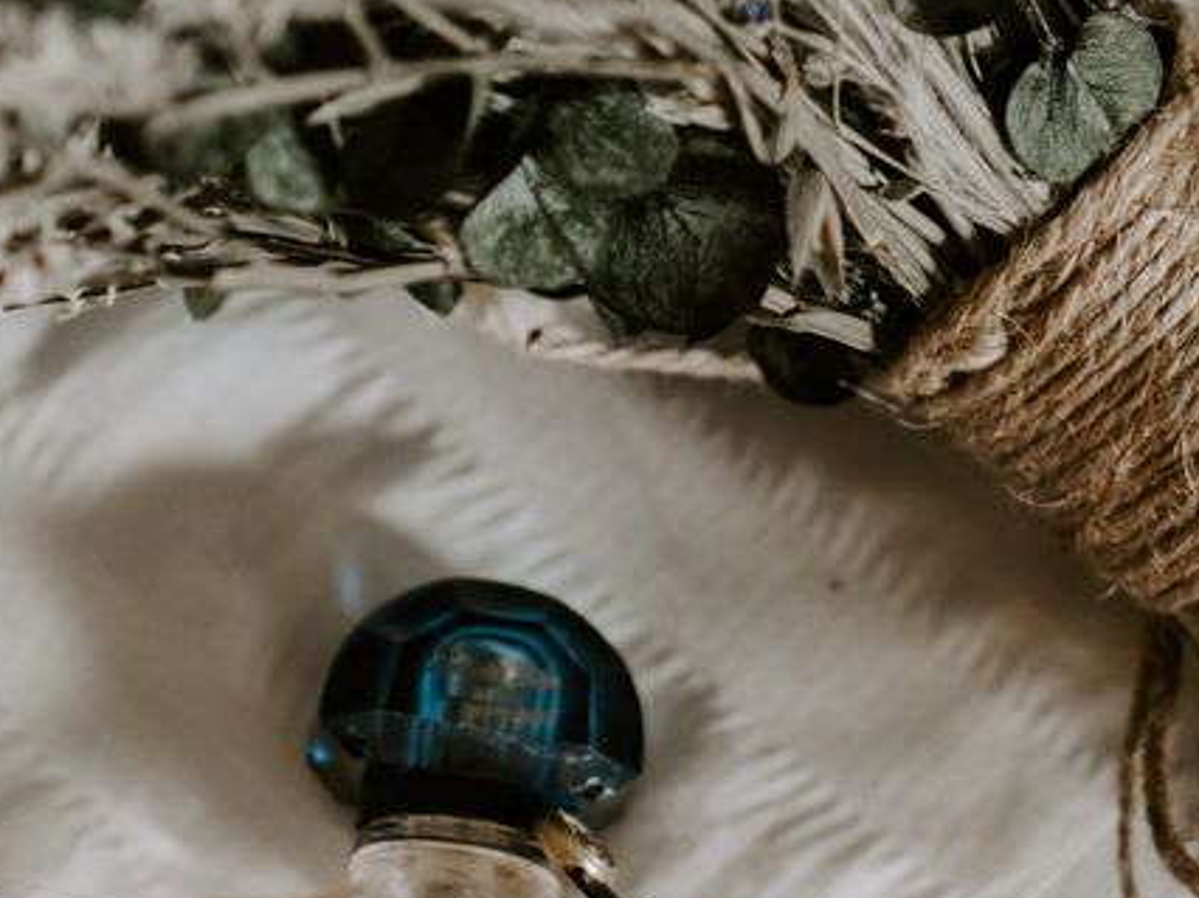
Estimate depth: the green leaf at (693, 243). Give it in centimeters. about 28.0 centimeters
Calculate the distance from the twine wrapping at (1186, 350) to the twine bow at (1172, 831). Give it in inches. about 2.4 inches
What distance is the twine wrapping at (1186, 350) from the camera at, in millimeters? about 299 millimeters
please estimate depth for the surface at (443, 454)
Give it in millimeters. about 352 millimeters
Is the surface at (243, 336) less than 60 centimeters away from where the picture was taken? yes
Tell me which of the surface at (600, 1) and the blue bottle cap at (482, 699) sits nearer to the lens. the surface at (600, 1)
